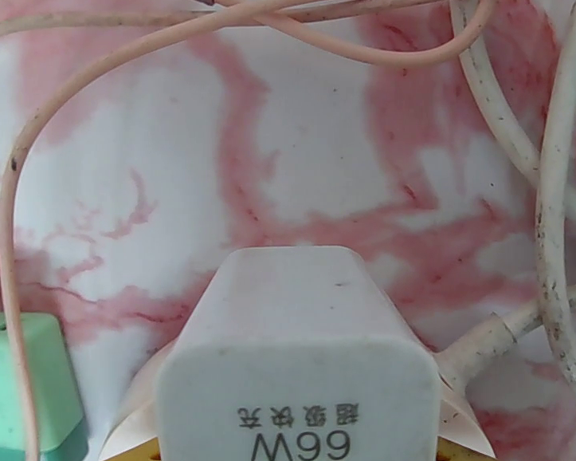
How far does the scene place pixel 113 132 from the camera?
13.1 centimetres

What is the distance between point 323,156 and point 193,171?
0.032 metres

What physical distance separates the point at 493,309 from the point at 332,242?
0.155ft

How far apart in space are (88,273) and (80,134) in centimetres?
3.7

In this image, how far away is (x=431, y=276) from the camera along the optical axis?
5.28 inches

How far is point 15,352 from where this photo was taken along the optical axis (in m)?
0.116

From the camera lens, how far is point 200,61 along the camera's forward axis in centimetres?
12.7

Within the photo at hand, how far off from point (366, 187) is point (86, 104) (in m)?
0.075

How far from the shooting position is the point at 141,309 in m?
0.139

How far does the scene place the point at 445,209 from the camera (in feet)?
0.430

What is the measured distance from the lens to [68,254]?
5.42 inches

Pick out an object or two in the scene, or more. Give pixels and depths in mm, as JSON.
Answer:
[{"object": "mint-green charger", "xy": [3, 396], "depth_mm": 118}]

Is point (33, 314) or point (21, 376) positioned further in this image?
point (33, 314)

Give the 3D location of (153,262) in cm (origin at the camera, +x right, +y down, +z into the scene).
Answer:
(-3.5, 0.8, 13.7)

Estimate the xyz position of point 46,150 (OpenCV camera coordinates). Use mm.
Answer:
(-65, -20, 133)

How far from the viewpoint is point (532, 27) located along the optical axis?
0.121m
